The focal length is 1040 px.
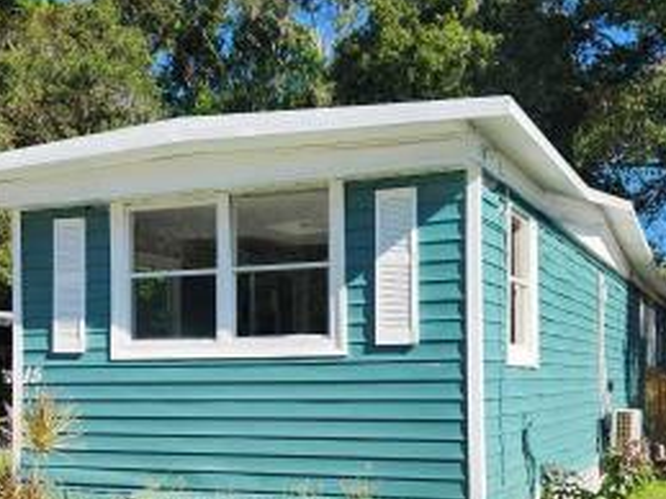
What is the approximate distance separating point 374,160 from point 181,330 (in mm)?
1908

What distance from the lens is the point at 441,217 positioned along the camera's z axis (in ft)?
22.1

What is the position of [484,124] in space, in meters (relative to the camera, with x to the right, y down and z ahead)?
(0.93, -0.76, 6.62)

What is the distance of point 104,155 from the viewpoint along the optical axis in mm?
7386

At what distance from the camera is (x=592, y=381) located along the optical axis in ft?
38.8

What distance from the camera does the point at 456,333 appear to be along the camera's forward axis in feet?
21.8

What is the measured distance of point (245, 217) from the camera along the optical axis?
7.45 meters

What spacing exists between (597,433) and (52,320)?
703cm

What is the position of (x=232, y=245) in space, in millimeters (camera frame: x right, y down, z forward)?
(-714, -21, 7353)

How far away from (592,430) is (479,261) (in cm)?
585

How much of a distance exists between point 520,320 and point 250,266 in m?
2.32

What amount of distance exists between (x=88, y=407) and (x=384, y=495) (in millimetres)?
2423

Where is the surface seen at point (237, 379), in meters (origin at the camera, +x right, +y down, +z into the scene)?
(-0.67, 0.91, 7.17)

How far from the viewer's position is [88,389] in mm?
7679

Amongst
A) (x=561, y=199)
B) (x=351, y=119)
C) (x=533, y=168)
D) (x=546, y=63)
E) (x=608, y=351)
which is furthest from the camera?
(x=546, y=63)

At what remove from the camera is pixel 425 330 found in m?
6.70

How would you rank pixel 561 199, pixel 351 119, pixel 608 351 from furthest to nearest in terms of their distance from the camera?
pixel 608 351
pixel 561 199
pixel 351 119

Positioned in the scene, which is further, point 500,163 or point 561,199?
point 561,199

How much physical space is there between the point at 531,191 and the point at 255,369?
2680 millimetres

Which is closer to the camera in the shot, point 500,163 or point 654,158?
point 500,163

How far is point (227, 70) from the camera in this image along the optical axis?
28094mm

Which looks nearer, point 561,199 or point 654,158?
point 561,199

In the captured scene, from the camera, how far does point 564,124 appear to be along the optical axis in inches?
763
